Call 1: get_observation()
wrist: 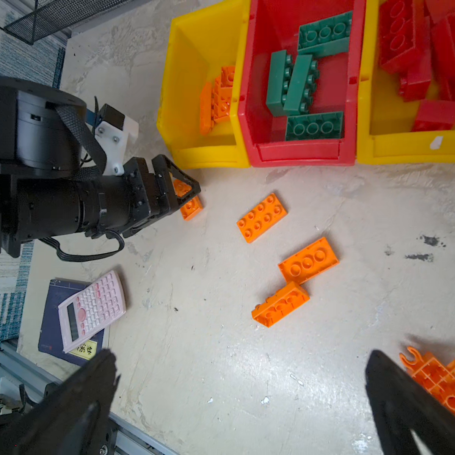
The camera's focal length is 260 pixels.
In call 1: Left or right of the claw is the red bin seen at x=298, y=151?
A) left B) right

B

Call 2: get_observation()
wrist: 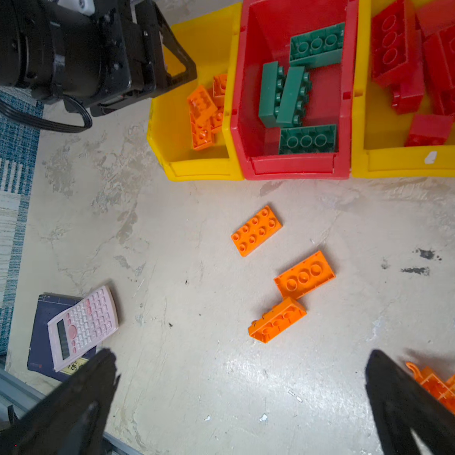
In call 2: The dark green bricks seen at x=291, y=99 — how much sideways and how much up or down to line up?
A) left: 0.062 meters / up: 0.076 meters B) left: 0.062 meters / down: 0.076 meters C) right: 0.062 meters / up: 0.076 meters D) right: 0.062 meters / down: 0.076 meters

C

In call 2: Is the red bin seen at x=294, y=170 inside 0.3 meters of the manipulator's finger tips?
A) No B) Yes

B

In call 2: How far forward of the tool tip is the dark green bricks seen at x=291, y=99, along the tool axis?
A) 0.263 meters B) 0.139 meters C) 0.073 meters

A

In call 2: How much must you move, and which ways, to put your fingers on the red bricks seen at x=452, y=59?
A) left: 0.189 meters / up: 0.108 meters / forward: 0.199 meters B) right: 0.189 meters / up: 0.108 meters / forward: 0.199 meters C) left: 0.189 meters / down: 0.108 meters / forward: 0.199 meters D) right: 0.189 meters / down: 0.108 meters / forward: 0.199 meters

B

